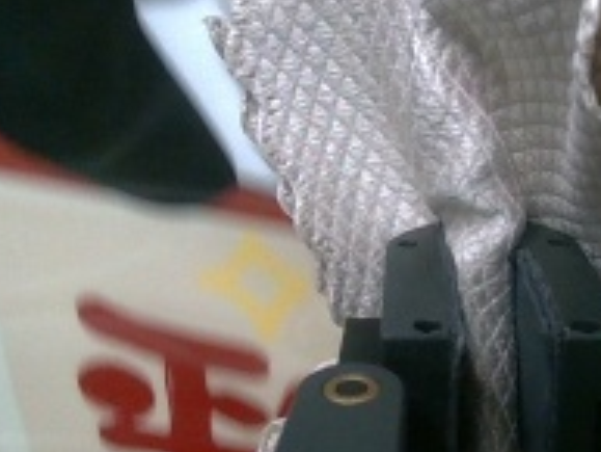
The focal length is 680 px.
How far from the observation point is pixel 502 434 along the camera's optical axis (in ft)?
0.279

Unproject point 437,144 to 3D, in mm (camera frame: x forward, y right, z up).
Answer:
(92, 19, 11)

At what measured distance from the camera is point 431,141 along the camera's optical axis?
0.302ft

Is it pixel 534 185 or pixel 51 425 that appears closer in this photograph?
pixel 534 185

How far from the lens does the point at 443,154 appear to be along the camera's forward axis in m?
0.091

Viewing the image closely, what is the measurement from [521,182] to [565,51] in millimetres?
19

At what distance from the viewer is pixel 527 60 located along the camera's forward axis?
85 millimetres

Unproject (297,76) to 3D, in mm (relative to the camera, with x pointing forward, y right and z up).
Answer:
(96, 0, 21)

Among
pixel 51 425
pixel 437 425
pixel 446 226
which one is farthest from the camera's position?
pixel 51 425

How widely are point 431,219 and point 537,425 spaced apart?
0.033 metres

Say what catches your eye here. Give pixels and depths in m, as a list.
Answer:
- bunched grey-white cloth [530, 70]: 0.084 m

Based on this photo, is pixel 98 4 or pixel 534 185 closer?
pixel 534 185

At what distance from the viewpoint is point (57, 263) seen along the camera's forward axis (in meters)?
0.135

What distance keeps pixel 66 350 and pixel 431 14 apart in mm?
99

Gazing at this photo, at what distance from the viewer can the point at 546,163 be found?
0.284 ft

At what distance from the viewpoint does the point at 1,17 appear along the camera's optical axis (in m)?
0.116

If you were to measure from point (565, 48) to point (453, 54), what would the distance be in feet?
0.053

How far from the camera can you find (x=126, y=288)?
0.133m
